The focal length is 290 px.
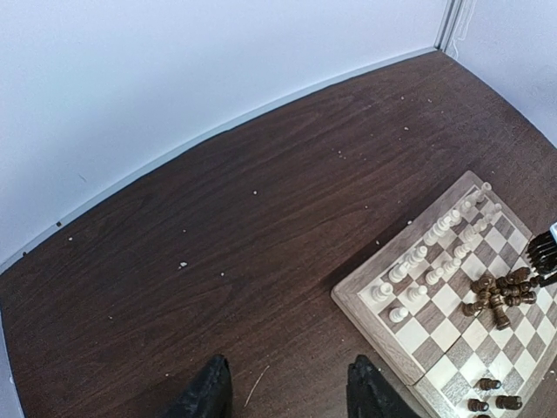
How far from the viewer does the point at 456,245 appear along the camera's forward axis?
332 millimetres

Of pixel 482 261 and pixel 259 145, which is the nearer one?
pixel 482 261

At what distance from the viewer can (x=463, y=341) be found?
0.901 ft

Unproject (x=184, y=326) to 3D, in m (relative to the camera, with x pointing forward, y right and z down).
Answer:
(0.322, -0.123, 0.130)

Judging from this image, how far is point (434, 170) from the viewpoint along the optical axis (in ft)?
1.37

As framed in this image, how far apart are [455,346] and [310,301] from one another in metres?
0.18

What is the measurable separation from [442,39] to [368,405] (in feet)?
2.80

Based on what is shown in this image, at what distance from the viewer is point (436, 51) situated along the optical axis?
596mm

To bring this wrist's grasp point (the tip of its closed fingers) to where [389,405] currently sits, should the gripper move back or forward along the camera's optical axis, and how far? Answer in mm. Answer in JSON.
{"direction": "back", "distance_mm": 32}

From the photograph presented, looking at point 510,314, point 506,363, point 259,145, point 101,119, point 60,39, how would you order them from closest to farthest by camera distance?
1. point 60,39
2. point 506,363
3. point 510,314
4. point 101,119
5. point 259,145

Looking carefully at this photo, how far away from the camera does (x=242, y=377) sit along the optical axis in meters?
0.29

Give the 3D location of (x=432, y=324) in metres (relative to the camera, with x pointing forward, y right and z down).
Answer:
(0.288, 0.164, 0.120)

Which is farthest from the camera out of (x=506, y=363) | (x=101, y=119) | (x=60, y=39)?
(x=101, y=119)

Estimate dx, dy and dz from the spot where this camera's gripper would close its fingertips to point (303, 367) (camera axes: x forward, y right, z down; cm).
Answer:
(20.4, 1.8, 11.4)

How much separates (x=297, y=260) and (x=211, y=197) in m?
0.15

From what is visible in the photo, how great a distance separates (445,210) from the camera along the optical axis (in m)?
0.36

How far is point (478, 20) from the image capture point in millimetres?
504

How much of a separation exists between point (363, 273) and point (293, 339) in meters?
0.11

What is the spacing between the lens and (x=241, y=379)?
29.3cm

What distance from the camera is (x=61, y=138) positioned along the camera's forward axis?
12.66 inches

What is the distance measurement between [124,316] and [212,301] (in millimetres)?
123

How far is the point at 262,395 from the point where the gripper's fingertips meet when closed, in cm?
24.0

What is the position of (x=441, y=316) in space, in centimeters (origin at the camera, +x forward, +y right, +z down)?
(29.1, 17.8, 11.3)

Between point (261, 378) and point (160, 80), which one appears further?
point (160, 80)

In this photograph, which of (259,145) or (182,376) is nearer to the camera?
(182,376)

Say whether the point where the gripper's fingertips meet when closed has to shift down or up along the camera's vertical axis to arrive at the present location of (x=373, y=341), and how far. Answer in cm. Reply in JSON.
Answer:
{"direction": "down", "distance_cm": 8.4}

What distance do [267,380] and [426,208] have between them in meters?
0.31
